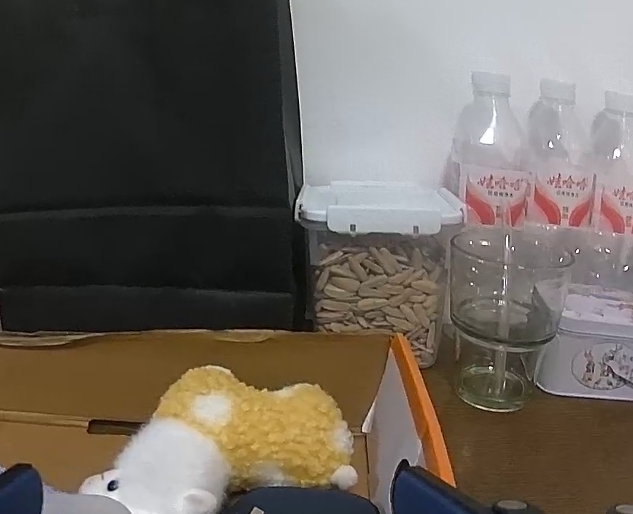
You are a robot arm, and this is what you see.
The estimated depth of the surface at (125, 348) from the camera is 30.4 cm.
The camera depth at the surface at (602, 115) is 42.9 cm.
From the viewpoint of this photo, the surface at (453, 378) is 38.6 cm away.
Along the camera's viewing axis, the surface at (405, 448) is 23.4 cm out.
The surface at (176, 20) has a depth from the camera of 34.6 cm.
The surface at (168, 293) has a depth from the camera of 39.7 cm.
Relative to the camera, the surface at (472, 459) sits at a depth of 30.4 cm.
The distance of the surface at (125, 348) from the surface at (405, 448) is about 17.4 cm.
